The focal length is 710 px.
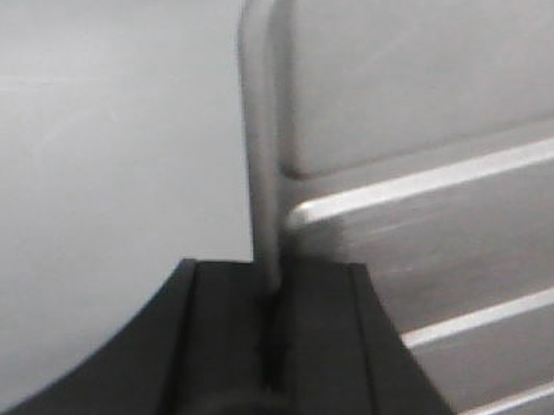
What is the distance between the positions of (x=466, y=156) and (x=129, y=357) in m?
0.065

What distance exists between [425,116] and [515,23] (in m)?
0.020

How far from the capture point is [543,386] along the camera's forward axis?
0.562ft

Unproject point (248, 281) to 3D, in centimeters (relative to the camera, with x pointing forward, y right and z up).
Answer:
(11.2, -0.5, -1.1)

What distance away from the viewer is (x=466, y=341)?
0.495 feet

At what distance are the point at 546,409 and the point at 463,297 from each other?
0.054 m

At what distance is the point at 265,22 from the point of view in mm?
108

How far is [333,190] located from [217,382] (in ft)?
0.130

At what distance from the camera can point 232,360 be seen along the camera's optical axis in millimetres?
95

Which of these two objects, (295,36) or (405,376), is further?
(295,36)

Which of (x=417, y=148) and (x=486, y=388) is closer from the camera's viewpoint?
(x=417, y=148)

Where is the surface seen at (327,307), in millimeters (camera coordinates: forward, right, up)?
(103, 7, -14)

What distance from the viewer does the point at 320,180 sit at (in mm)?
115

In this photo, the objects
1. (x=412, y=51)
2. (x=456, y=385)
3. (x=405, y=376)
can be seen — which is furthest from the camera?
(x=456, y=385)

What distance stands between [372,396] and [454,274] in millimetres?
59

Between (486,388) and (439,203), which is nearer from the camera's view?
(439,203)

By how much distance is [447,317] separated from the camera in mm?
146

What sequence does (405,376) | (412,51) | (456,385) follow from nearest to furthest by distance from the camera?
1. (405,376)
2. (412,51)
3. (456,385)

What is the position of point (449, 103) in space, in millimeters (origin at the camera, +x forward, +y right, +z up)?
(116, 28, 17)

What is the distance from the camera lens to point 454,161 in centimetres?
12.1

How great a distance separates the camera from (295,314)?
10.0 cm

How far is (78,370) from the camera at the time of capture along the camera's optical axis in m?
0.084
